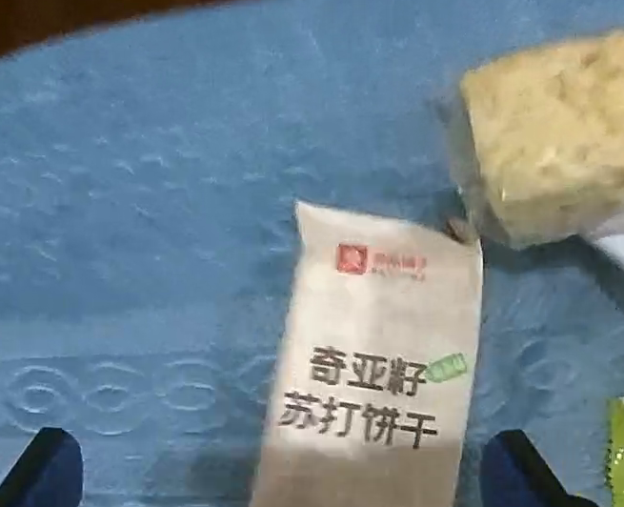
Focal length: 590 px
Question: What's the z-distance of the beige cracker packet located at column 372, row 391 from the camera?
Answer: 16.6cm.

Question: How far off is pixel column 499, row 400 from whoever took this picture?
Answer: 17.2cm.

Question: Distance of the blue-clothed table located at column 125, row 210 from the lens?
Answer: 20.5cm.

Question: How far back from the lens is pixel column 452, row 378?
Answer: 16.4cm.

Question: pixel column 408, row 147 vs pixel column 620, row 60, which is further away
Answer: Pixel column 408, row 147.

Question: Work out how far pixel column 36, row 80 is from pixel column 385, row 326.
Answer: 18.2cm.

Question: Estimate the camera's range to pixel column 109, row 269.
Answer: 19.9cm.

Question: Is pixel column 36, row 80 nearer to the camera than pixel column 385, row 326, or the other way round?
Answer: Pixel column 385, row 326.

